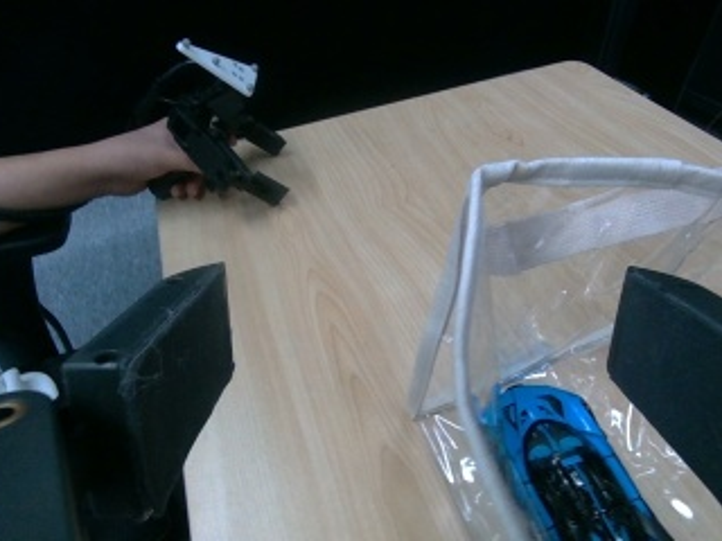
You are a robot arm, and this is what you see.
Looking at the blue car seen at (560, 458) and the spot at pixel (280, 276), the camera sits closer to the blue car seen at (560, 458).
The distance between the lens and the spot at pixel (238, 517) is 29.7 centimetres.
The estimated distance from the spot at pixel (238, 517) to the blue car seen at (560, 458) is 19.5 centimetres.
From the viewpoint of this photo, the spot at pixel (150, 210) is 154.3 centimetres away.
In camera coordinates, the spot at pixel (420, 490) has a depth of 29.8 centimetres.
